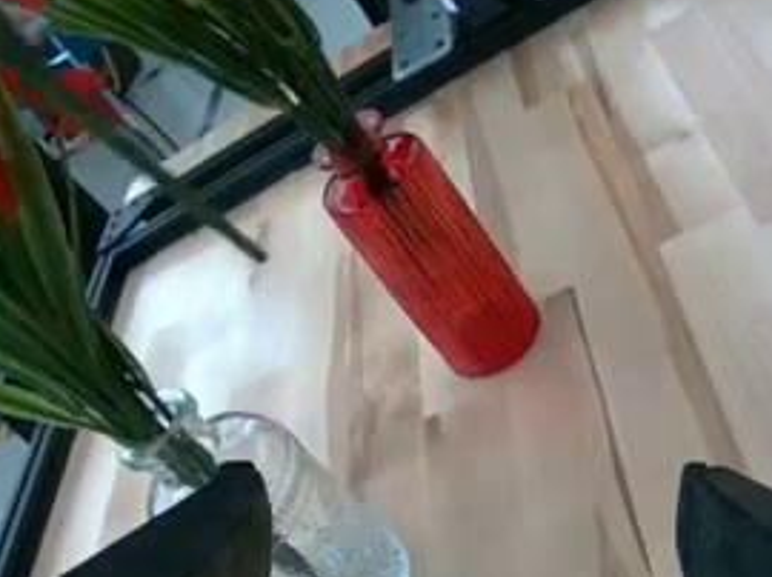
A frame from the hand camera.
gripper aperture needed for the red vase seen at [430, 258]? No need to be exact. Answer: 50 mm.
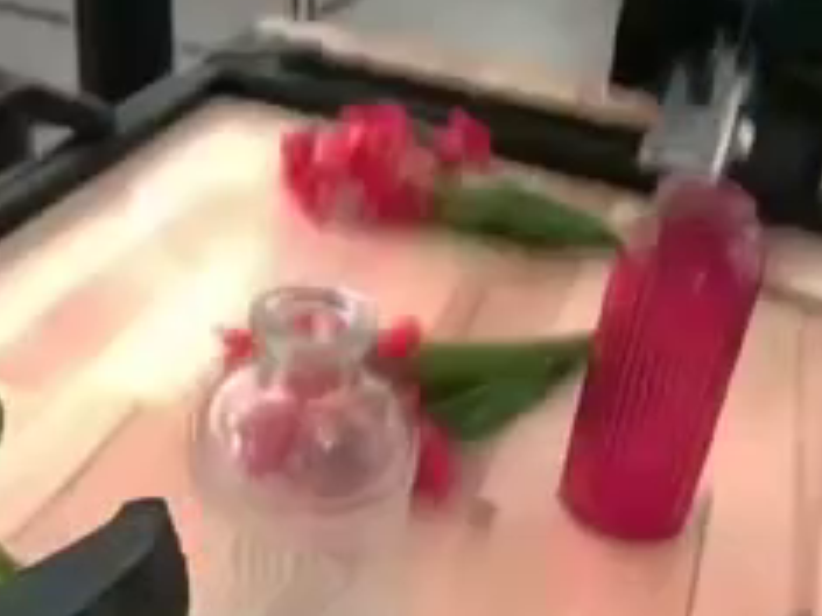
gripper aperture needed for the vases seen at [662, 362]? No need to be exact. Answer: 53 mm.
